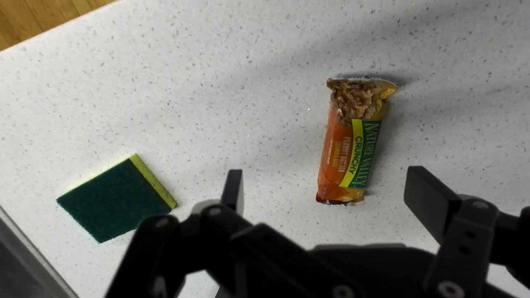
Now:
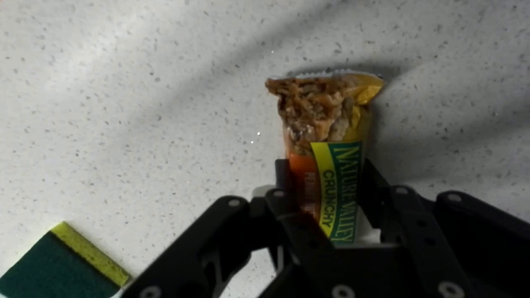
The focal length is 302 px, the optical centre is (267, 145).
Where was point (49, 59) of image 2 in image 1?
[173, 33]
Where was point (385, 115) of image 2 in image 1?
[391, 110]
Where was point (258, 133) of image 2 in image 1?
[308, 109]
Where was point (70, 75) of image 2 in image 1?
[185, 47]
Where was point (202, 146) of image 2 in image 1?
[267, 111]
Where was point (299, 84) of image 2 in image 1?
[348, 83]
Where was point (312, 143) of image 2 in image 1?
[352, 119]
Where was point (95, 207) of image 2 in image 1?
[167, 145]
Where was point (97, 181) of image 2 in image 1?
[177, 126]
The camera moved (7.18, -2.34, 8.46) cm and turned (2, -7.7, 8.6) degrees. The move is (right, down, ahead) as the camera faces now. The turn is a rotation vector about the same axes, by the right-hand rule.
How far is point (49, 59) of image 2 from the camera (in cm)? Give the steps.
In image 1: (173, 33)
Lens distortion: small
With the camera's turn undone = (173, 33) rotated by (-2, 7.7, -8.6) degrees = (203, 60)
Parallax in x = 203 - 49 = 154 px
Pixels from centre = 203 - 267 = -64 px
Depth = (focal length * move right - pixels from centre * move ahead) / parallax = (302 * 7.18 - (-64) * 8.46) / 154 = (2168.36 - (-541.44)) / 154 = 2709.8 / 154 = 17.6 cm
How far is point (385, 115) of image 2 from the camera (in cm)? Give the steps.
In image 1: (391, 110)
Lens distortion: small
With the camera's turn undone = (391, 110) rotated by (-2, 7.7, -8.6) degrees = (434, 96)
Parallax in x = 434 - 385 = 49 px
Pixels from centre = 434 - 267 = 167 px
Depth = (focal length * move right - pixels from centre * move ahead) / parallax = (302 * 7.18 - 167 * 8.46) / 49 = (2168.36 - 1412.82) / 49 = 755.54 / 49 = 15.4 cm
